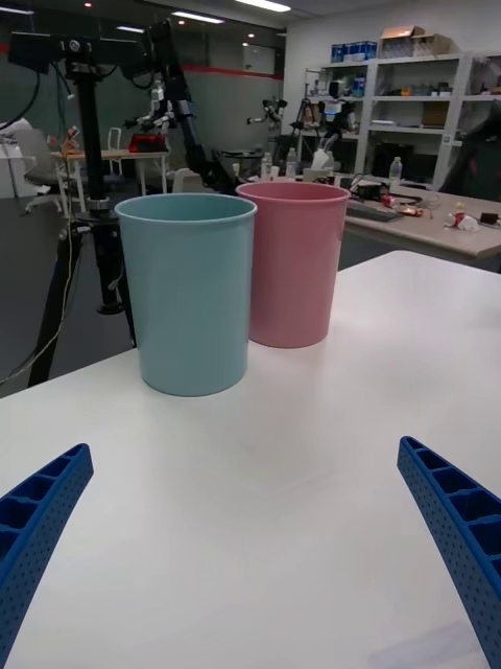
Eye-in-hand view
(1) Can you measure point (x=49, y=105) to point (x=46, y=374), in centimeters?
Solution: 673.7 centimeters
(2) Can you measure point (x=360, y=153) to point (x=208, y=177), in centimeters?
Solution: 717.6 centimeters
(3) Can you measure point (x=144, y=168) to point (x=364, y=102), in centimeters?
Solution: 391.0 centimeters
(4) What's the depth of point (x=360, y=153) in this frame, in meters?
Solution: 7.082 meters
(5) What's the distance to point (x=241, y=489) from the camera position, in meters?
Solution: 0.395 meters
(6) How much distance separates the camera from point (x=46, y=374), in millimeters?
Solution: 910 millimeters
